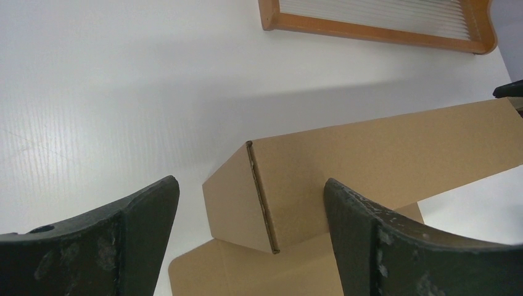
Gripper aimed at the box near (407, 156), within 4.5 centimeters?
No
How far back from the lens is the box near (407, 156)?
I'd estimate 18.4 centimeters.
